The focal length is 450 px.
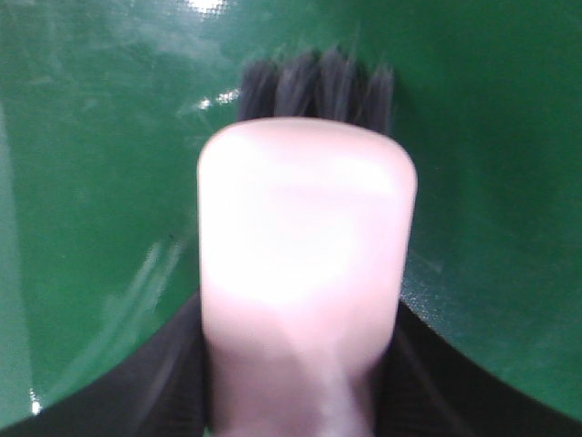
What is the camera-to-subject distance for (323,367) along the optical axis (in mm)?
90

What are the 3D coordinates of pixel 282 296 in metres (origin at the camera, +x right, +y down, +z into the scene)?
(-0.002, 0.014, 0.085)

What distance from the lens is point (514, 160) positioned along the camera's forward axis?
0.412 feet

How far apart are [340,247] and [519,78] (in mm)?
71

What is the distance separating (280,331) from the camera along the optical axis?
8.7cm

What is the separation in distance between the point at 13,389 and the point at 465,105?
0.204 meters

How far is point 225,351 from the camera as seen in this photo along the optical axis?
0.093 m

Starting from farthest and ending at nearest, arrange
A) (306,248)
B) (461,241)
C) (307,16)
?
(461,241) → (307,16) → (306,248)

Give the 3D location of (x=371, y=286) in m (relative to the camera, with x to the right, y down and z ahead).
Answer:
(0.016, 0.013, 0.089)

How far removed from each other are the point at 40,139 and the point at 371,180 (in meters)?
0.105

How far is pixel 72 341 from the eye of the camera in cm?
17.5

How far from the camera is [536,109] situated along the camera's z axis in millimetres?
119

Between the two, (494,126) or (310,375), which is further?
(494,126)

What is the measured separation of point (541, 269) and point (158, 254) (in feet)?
0.396

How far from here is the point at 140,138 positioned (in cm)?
13.2

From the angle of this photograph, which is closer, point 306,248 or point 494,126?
point 306,248

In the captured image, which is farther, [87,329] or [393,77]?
[87,329]

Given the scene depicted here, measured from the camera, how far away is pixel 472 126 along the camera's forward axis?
4.82 inches

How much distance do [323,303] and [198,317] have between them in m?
0.033

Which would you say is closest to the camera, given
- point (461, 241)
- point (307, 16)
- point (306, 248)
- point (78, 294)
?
point (306, 248)

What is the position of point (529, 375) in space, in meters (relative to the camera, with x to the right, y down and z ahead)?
(0.084, 0.055, 0.163)

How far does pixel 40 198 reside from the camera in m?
0.145
